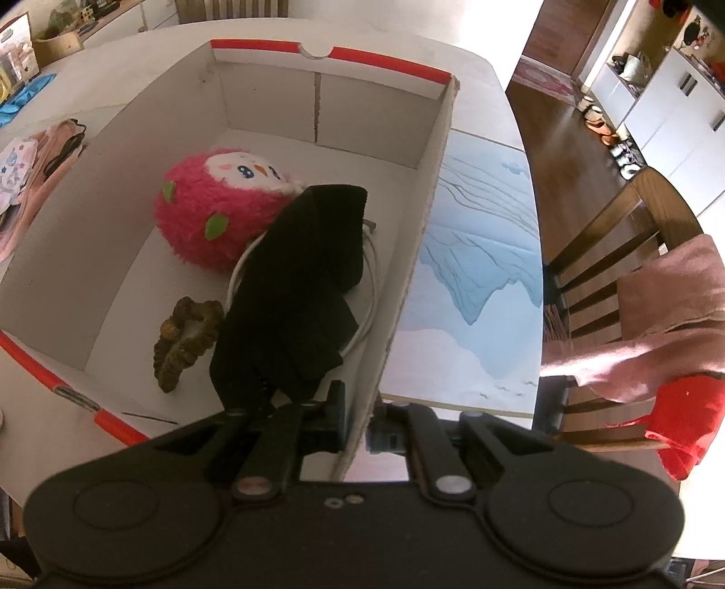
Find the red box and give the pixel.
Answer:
(408,272)

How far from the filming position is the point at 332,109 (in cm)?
26.7

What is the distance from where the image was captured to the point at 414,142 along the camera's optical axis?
0.936ft

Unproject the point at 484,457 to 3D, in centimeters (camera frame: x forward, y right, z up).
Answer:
(7.4, 2.9, -3.2)

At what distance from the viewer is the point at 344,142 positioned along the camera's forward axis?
0.30 m

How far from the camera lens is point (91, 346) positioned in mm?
204

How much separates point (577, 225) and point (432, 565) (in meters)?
1.95

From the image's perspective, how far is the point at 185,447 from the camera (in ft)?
0.25

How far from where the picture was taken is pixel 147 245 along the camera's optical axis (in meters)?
0.24

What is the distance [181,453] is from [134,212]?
9.54 inches

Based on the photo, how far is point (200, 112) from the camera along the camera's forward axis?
246 mm

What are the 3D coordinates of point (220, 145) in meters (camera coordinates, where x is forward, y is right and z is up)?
(0.292, -0.157, 0.192)

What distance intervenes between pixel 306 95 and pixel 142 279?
0.22 meters

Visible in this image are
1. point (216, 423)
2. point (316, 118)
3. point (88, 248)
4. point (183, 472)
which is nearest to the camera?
point (183, 472)

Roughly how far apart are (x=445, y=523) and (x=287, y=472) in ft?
0.12

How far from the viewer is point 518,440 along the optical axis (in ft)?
0.26

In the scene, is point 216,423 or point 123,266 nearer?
point 216,423

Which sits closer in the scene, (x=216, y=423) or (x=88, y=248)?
(x=216, y=423)
